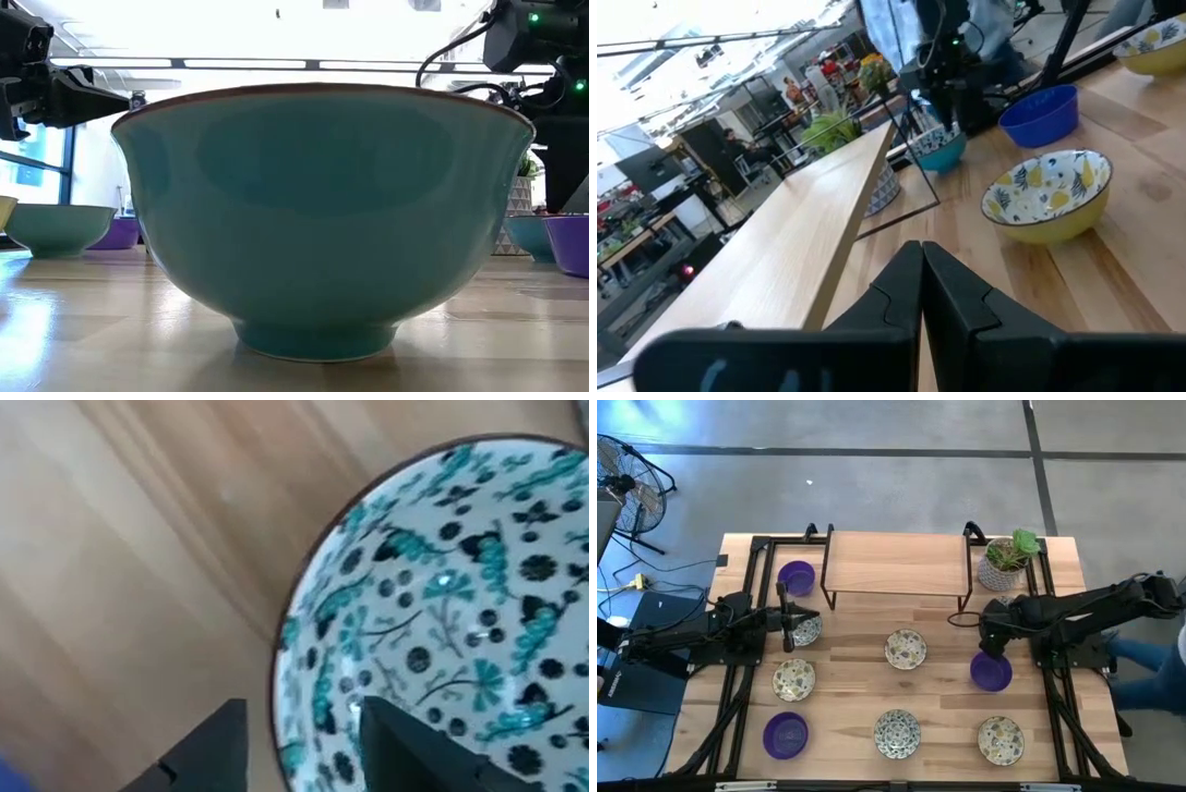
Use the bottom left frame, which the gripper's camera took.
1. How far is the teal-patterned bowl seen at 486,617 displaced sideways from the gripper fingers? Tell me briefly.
Maybe 67mm right.
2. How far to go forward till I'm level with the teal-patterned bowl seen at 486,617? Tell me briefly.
The teal-patterned bowl seen at 486,617: 68mm.
